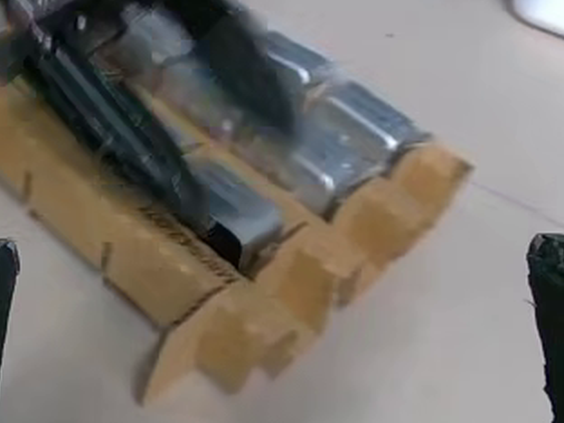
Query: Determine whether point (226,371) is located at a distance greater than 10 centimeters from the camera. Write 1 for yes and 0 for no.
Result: 1
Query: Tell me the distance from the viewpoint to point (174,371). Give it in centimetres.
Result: Seen from the camera, point (174,371) lies at a depth of 23.7 centimeters.
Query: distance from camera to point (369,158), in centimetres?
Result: Point (369,158) is at a depth of 30.9 centimeters.
